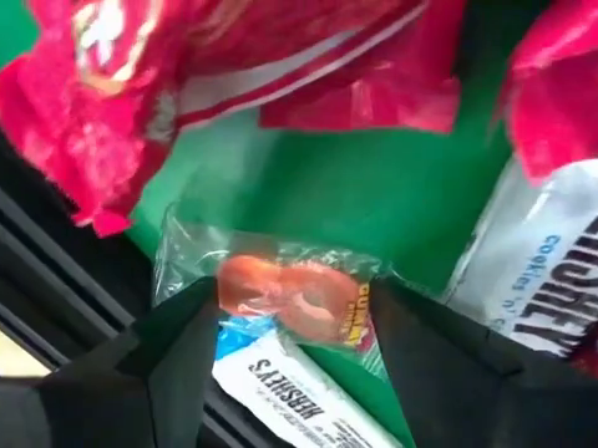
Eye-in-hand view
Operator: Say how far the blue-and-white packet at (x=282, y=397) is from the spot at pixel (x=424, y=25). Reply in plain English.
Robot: ~11.8 centimeters
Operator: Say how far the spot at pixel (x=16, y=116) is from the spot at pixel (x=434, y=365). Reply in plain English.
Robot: ~9.0 centimeters
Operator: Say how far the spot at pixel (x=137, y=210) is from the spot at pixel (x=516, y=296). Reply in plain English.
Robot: ~10.2 centimeters
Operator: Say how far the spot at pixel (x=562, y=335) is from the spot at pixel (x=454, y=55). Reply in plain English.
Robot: ~6.5 centimeters
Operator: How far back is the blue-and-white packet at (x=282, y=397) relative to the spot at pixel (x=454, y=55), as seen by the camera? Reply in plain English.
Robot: 6.6 centimeters behind.
